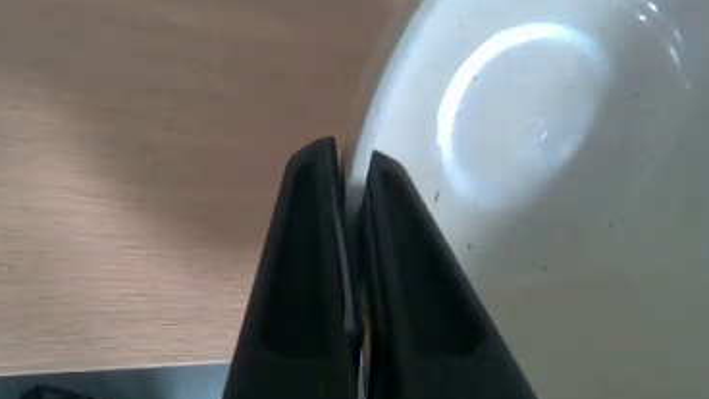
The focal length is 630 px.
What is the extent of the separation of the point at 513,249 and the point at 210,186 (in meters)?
0.083

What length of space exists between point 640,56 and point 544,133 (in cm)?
3.0

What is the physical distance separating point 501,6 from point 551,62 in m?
0.024

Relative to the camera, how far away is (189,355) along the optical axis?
6.80 inches

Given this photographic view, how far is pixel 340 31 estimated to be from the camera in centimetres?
20.0

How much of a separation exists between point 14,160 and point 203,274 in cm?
5.7

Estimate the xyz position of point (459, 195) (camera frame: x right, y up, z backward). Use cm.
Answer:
(2.6, 0.1, -16.1)

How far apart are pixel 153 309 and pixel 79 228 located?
1.17 inches

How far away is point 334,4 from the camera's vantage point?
198 millimetres

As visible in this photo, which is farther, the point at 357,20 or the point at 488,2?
the point at 357,20

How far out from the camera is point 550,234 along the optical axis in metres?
0.173

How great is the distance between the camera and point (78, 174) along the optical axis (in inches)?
5.84

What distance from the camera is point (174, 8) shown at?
163 mm

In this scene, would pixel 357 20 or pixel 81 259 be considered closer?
pixel 81 259

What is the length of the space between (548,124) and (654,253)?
4.6 cm

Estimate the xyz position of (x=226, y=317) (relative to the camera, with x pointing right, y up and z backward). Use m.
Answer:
(-0.037, -0.034, -0.178)

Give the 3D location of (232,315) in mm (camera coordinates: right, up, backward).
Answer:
(-36, -33, -179)

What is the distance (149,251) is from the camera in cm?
16.1

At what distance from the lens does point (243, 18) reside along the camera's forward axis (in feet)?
0.581

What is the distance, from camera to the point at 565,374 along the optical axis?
159mm

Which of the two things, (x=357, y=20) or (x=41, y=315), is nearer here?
(x=41, y=315)
